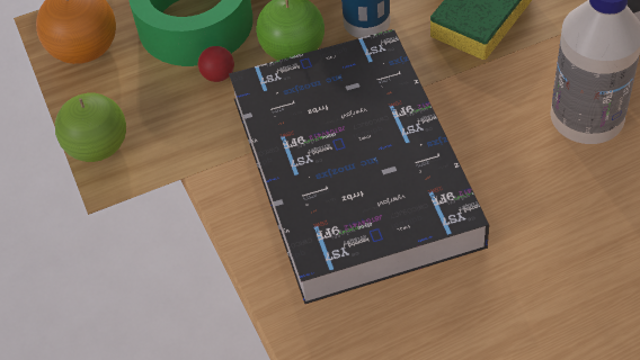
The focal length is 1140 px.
What's the z-distance of the surface at (275, 61) from the camera?
A) 178 cm B) 103 cm
B

What distance is the surface at (467, 199) from the camera at?
A) 92 cm B) 129 cm C) 47 cm D) 66 cm
A

What depth would a depth sensor at the camera report for the surface at (409, 116)?
A) 98 cm B) 52 cm C) 28 cm
A

How far does the surface at (317, 251) lie from the point of view of this shot?
A) 192 cm B) 408 cm C) 43 cm D) 91 cm
D

How much distance separates the camera from the surface at (178, 23)?
A) 50 cm B) 105 cm C) 24 cm
B

Give the depth of the surface at (101, 138) relative to the camera.
A) 59 cm B) 98 cm
B

how far the surface at (338, 282) from the surface at (178, 23)
A) 52 cm B) 30 cm
B

Looking at this photo, what's the depth of the surface at (338, 282)?
A) 138 cm B) 60 cm C) 210 cm D) 91 cm
D

